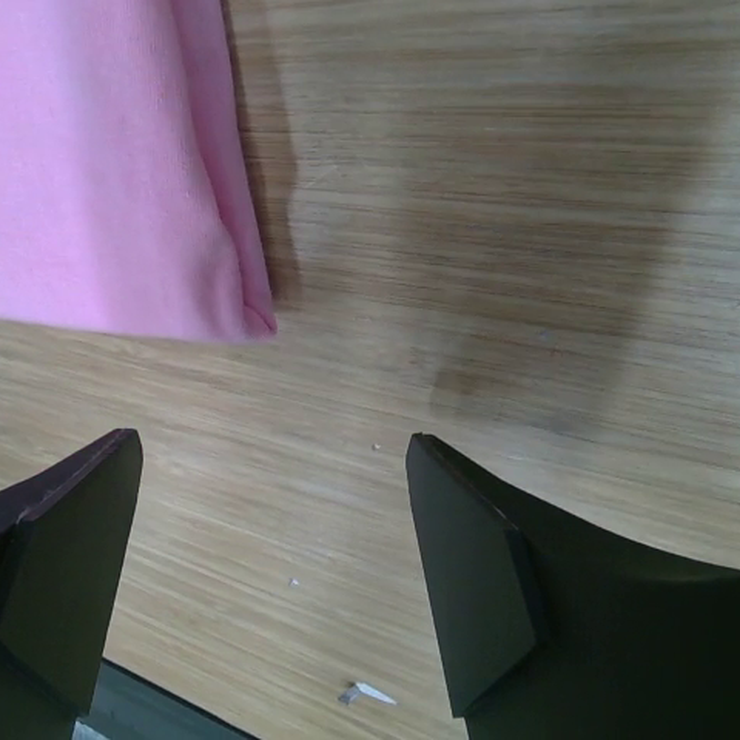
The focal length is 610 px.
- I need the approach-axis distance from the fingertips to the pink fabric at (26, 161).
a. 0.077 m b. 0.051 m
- b
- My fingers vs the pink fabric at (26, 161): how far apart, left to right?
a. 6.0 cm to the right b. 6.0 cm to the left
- b
